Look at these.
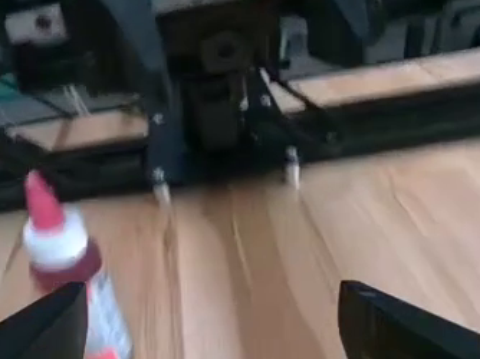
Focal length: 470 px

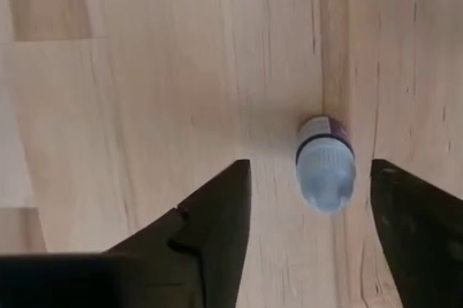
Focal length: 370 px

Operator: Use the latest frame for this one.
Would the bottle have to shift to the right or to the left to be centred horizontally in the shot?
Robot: left
